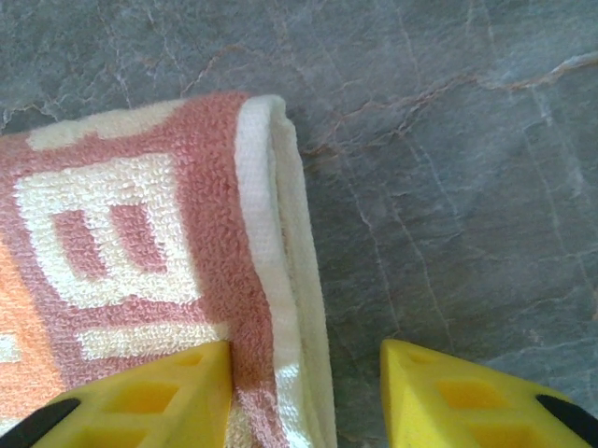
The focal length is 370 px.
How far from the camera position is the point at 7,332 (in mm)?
109

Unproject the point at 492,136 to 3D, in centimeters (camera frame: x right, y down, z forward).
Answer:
(4.1, -1.8, 7.8)

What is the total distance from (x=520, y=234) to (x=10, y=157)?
0.13 metres

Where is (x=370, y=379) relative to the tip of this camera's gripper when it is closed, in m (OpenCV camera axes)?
(0.017, 0.006, 0.002)

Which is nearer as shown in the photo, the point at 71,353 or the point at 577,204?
the point at 577,204

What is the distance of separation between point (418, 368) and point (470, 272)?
2.6 cm

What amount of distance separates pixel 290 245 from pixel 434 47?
53 mm

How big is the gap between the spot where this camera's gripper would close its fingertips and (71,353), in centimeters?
6.8

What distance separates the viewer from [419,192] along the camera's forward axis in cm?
8.4

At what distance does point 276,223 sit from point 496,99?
0.176 ft

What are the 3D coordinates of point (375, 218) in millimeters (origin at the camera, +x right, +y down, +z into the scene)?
(17, 0, 88)

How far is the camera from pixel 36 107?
0.11 m

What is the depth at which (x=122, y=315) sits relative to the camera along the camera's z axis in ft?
0.32

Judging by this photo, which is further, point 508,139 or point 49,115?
point 49,115

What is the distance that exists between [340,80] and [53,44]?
0.08 m

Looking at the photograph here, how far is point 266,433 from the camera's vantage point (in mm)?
90

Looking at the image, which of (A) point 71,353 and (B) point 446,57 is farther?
(A) point 71,353

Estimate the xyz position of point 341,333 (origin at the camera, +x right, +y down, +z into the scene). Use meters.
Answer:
(0.010, 0.029, 0.095)

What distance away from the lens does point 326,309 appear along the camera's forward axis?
3.73 inches

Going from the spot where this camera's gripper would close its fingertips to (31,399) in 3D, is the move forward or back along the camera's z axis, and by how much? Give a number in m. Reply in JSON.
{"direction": "forward", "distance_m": 0.019}

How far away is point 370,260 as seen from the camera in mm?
90

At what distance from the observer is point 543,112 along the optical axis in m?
0.07

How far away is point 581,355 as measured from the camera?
3.21 inches

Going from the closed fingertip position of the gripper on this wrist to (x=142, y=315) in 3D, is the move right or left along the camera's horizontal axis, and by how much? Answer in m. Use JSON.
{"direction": "left", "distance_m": 0.042}

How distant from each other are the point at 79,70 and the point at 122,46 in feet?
0.05
